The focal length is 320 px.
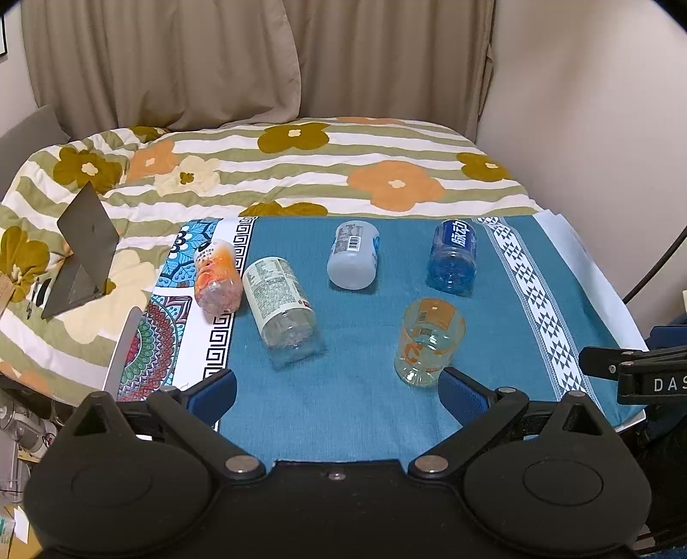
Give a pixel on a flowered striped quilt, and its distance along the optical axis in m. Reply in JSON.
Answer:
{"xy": [300, 172], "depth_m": 0.928}

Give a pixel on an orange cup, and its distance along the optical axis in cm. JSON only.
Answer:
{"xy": [214, 279], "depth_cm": 33.8}

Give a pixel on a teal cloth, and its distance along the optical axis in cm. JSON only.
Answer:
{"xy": [365, 413], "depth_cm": 30.6}

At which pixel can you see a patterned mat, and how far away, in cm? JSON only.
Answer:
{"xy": [172, 327], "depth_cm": 36.1}

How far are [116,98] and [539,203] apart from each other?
1894 mm

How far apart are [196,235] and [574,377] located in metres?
0.587

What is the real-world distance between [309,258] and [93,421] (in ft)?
1.256

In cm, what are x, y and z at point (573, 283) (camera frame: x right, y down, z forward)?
(39.0, -2.5, 42.4)

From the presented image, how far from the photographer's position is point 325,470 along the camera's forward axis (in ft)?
0.197

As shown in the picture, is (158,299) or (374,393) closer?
(374,393)

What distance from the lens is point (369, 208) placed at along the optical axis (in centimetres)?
82.4

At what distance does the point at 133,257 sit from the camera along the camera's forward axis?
702 mm

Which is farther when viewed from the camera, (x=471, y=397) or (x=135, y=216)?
(x=135, y=216)

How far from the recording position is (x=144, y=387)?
0.302 m

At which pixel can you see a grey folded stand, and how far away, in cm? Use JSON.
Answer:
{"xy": [82, 253], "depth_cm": 53.8}

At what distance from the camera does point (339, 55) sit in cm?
112.0

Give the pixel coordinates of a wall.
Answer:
(601,129)

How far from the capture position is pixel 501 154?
3.883ft

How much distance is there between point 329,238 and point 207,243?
0.179 m

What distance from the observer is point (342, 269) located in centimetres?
37.7

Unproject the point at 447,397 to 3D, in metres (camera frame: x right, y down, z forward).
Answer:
(0.048, 0.043, 0.130)

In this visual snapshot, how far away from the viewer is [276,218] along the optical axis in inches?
19.69

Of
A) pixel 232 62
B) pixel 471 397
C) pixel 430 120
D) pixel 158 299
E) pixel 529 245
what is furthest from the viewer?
pixel 430 120
